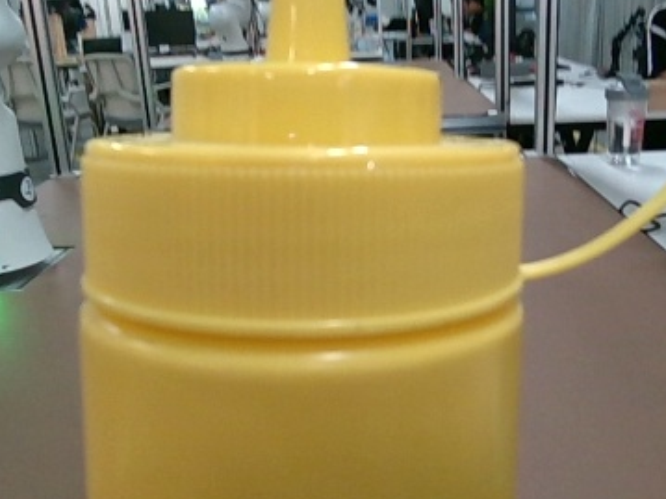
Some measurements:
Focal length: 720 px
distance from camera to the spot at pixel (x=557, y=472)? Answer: The distance from the camera to the spot at pixel (x=557, y=472) comes out to 22.2 inches.
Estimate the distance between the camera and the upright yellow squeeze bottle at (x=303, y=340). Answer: The z-distance from the camera to the upright yellow squeeze bottle at (x=303, y=340) is 2.9 inches.
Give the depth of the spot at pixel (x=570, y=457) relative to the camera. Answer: The spot at pixel (x=570, y=457) lies at roughly 22.8 inches from the camera.
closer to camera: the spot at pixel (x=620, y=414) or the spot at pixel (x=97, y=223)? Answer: Comparing how far the spot at pixel (x=620, y=414) and the spot at pixel (x=97, y=223) are from the camera, the nearer is the spot at pixel (x=97, y=223).
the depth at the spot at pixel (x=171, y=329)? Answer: Measured from the camera, the spot at pixel (x=171, y=329) is 3.0 inches away.
